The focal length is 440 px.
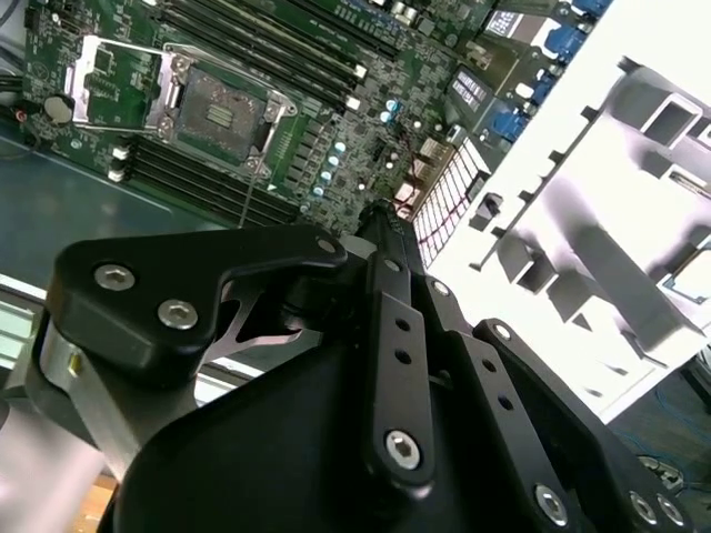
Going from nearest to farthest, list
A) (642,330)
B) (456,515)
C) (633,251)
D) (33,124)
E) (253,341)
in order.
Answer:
(456,515) < (253,341) < (642,330) < (33,124) < (633,251)

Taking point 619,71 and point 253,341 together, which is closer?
point 253,341

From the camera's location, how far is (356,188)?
36.2 cm

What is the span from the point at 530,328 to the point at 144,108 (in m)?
0.410

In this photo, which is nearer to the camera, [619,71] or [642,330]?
[642,330]

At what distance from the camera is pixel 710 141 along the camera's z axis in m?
0.321

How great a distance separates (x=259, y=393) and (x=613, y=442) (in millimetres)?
76

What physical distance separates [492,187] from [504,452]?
148mm

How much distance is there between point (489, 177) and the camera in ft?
0.656

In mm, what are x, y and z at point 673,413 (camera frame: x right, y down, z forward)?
(1258, 593, 1712)

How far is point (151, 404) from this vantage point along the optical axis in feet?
0.232

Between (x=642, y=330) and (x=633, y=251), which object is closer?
(x=642, y=330)

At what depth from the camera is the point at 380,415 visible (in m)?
0.069

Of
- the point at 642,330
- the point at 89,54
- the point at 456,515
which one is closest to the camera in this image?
the point at 456,515

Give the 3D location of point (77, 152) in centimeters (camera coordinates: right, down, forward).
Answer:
(-22.6, -9.0, 35.6)

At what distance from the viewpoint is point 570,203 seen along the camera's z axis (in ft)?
1.236

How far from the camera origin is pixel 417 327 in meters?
0.098

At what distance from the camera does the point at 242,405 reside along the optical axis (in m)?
0.069

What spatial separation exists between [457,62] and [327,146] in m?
0.112

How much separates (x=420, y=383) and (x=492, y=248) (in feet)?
1.145

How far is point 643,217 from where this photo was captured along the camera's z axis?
38.0 cm

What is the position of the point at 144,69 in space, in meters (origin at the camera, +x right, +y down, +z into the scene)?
(-0.154, -0.142, 0.320)

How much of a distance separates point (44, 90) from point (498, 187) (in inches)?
13.47
